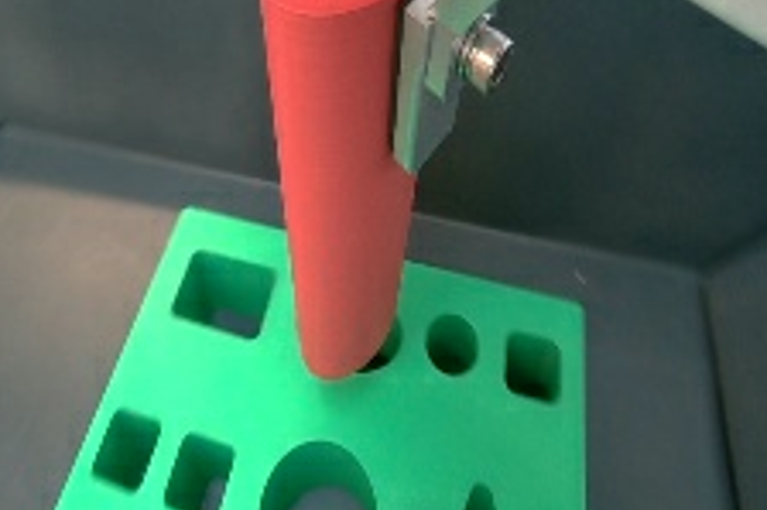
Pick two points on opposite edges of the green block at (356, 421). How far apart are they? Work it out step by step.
Actual span ≈ 23.7 cm
Edges: (94, 421), (583, 421)
Span in pixels = 583 − 94 = 489 px
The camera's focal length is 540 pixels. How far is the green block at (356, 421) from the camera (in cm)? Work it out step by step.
Distance = focal length × actual span / span in pixels = 540 × 23.7 / 489 = 26.2 cm
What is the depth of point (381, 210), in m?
0.15
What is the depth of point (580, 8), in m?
0.29
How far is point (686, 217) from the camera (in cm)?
32.3
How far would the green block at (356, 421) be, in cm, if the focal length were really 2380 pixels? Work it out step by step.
Distance = focal length × actual span / span in pixels = 2380 × 23.7 / 489 = 115.3 cm
